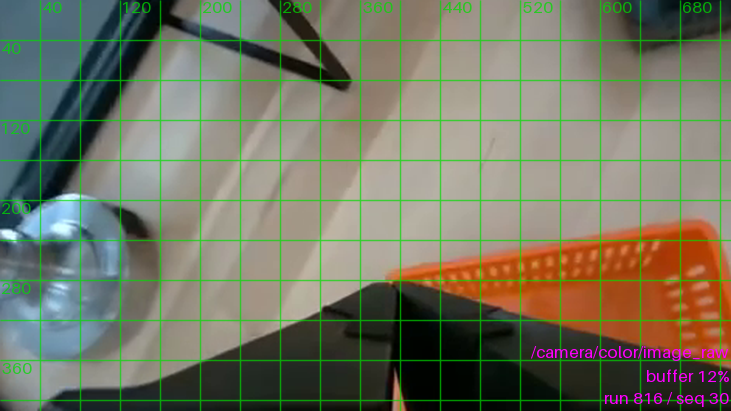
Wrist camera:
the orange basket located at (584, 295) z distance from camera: 28.3 cm
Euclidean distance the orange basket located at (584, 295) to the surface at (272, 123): 24.0 cm
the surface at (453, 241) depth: 31.3 cm
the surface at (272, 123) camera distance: 37.6 cm
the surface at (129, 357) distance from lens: 35.9 cm
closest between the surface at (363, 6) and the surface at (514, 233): the surface at (514, 233)
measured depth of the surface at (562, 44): 32.7 cm
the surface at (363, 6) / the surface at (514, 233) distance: 20.2 cm
